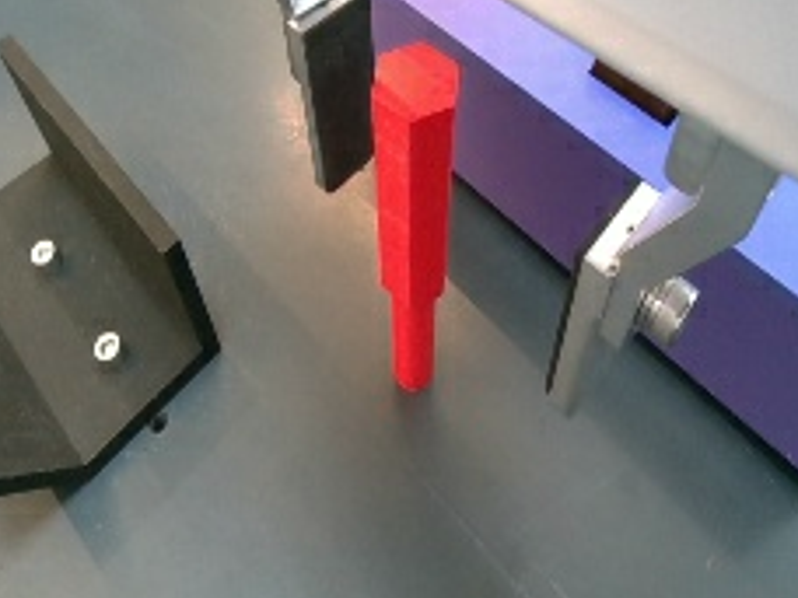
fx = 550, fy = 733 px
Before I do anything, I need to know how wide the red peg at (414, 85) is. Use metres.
0.018
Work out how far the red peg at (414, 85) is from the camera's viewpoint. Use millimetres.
128
